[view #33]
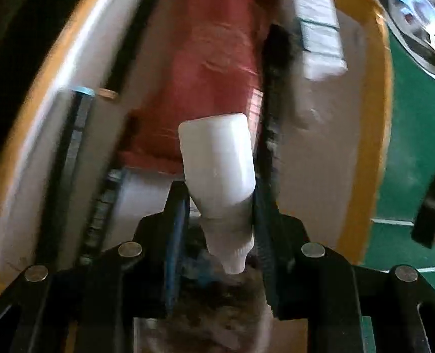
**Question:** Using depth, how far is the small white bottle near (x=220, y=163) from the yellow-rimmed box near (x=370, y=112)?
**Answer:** Roughly 6.7 inches.

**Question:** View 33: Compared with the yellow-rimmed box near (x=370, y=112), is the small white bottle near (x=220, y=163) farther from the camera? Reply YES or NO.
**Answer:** NO.

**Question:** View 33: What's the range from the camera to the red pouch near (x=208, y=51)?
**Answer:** About 7.4 inches.

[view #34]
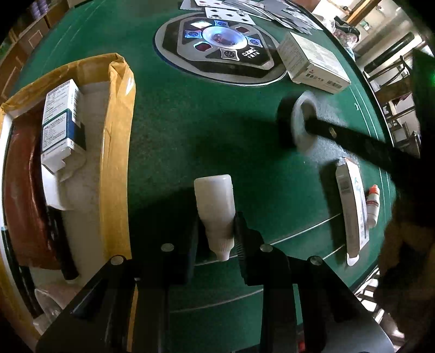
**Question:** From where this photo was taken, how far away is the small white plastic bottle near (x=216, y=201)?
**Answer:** The camera is 4.2 inches from the small white plastic bottle near (x=216, y=201).

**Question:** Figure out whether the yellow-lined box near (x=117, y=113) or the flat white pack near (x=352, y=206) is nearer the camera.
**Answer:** The yellow-lined box is closer to the camera.

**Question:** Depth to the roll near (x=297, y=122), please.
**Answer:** I'd estimate 5.0 inches.

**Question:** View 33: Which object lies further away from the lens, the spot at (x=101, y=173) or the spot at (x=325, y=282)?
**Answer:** That's the spot at (x=101, y=173).

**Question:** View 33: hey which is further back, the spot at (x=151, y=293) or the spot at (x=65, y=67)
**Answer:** The spot at (x=65, y=67) is the farther one.

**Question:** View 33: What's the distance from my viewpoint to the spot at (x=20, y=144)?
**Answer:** Maybe 6.0 inches.

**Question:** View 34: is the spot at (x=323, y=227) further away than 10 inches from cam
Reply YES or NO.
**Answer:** NO.

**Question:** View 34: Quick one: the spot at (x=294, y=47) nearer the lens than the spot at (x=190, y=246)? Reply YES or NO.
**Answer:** NO.

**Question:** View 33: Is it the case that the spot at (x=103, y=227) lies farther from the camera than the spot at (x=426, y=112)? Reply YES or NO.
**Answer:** NO.

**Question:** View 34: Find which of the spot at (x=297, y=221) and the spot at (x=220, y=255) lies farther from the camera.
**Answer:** It would be the spot at (x=297, y=221).

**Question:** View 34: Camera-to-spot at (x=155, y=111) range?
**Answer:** Roughly 5.4 inches from the viewpoint.

